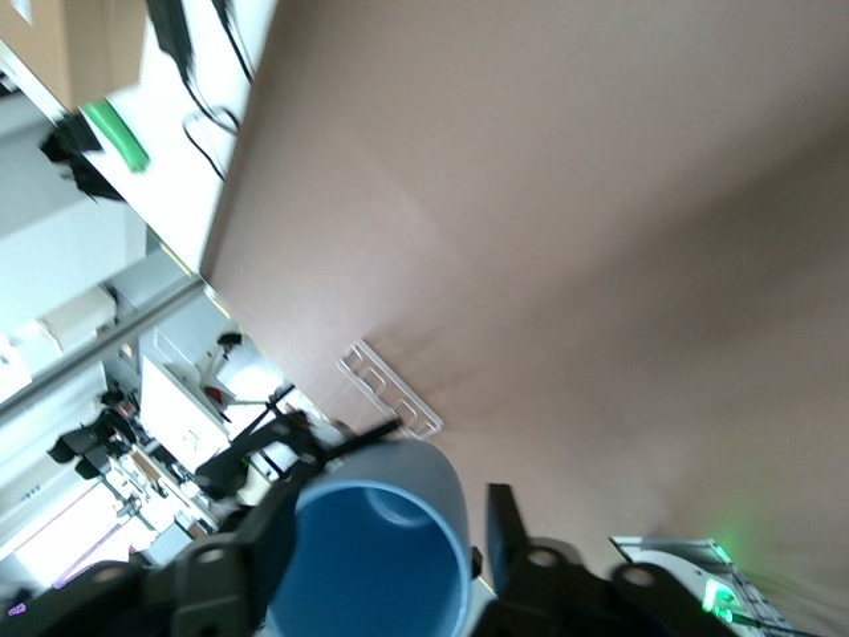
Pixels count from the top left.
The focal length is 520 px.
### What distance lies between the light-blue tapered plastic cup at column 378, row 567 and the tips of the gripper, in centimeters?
Around 16 cm.

